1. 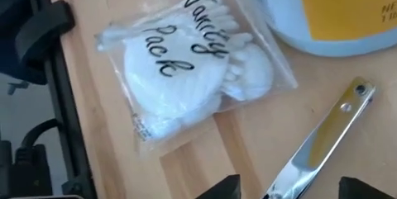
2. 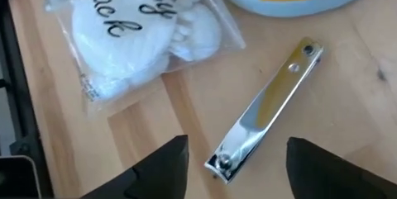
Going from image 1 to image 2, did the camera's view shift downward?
Yes
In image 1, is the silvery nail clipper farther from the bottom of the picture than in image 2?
No
